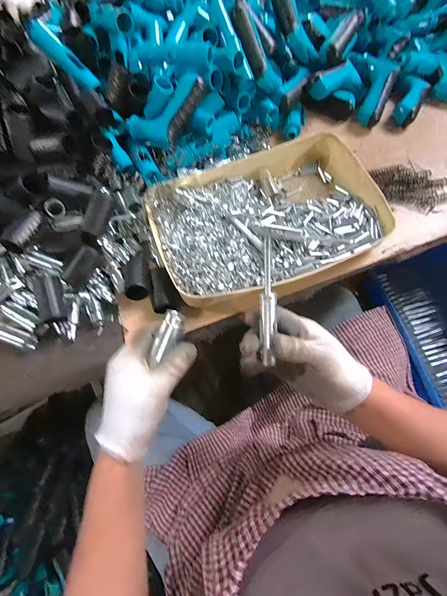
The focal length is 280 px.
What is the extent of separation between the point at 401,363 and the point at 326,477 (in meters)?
0.33

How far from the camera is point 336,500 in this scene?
218mm

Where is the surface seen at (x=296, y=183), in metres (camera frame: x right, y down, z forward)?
(0.127, -0.200, 0.486)

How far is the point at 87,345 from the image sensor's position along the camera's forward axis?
0.40 meters

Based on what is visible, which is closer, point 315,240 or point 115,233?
point 315,240

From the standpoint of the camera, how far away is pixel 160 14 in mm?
514

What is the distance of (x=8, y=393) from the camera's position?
392 mm

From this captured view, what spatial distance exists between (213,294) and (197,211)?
162 mm

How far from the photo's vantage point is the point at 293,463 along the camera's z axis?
314 mm

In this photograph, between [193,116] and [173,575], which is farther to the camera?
[193,116]

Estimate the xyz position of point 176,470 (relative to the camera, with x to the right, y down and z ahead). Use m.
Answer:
(-0.072, 0.267, 0.434)

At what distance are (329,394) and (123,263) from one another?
0.34 metres

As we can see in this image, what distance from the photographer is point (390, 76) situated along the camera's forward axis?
0.51 m

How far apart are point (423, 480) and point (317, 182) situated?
43.3cm

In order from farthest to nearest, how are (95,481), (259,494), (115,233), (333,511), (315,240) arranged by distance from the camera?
(115,233), (315,240), (259,494), (95,481), (333,511)

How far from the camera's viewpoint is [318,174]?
48.7cm

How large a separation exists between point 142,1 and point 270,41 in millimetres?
235

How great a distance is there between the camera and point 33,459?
22.94 inches

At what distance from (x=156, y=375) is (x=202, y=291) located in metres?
0.13

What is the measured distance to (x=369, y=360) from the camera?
49.4 cm

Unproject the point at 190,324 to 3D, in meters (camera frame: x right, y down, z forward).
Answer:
(-0.046, 0.037, 0.392)

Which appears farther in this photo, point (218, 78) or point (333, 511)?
point (218, 78)

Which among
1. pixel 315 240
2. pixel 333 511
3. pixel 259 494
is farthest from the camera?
pixel 315 240
